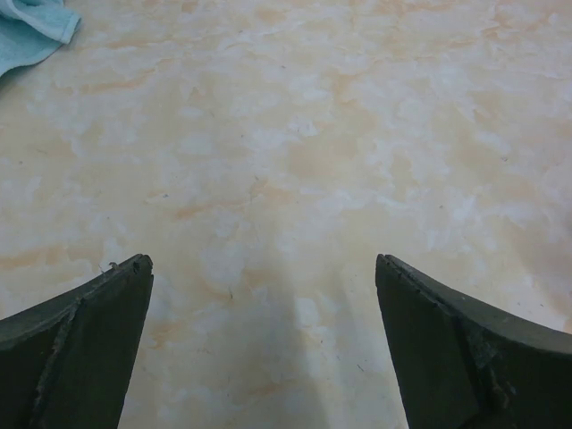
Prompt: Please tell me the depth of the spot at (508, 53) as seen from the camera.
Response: It's 12.7 inches away.

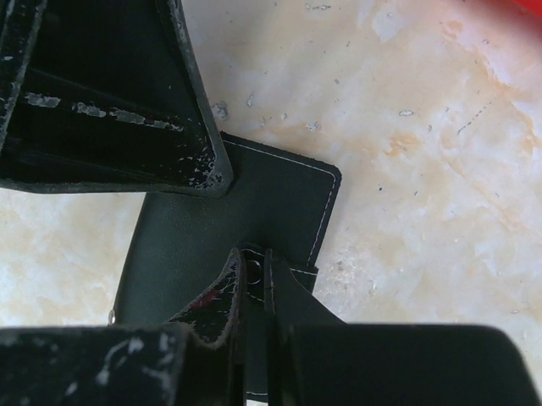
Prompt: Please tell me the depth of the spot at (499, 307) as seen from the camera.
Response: It's 6.8 inches away.

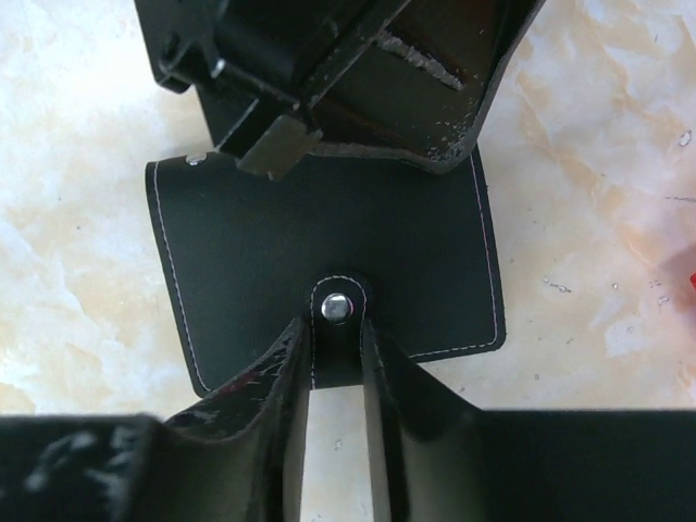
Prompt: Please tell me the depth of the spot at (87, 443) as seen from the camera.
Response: It's 1.3 inches away.

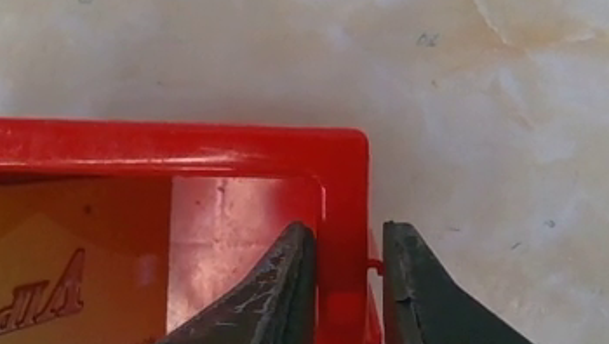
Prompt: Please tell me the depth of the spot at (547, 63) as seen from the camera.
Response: It's 8.6 inches away.

